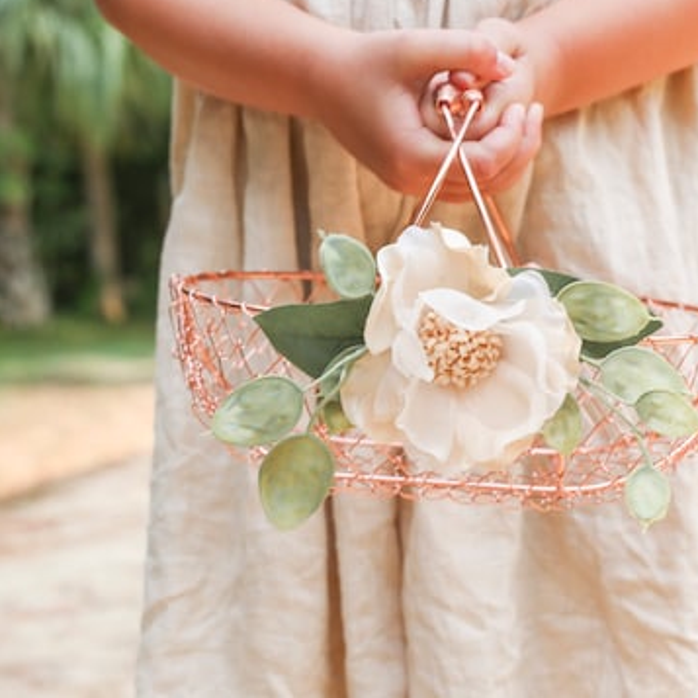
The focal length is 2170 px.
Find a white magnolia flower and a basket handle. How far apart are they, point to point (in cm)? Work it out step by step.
White magnolia flower: at (458, 354), depth ~ 80.9 cm
Basket handle: at (483, 202), depth ~ 88.4 cm
Difference in the image plane ~ 6.0 cm
Depth difference = 88.4 - 80.9 = 7.5 cm
Distance = sqrt(difference in the image plane**2 + depth difference**2) = sqrt(6.0**2 + 7.5**2) = 9.6 cm
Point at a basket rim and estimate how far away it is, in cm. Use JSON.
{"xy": [317, 278], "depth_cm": 95.1}
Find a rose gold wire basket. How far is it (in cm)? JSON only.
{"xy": [386, 464], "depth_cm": 95.0}
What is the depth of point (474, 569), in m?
1.000
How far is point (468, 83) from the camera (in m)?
0.900
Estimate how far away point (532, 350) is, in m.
0.802
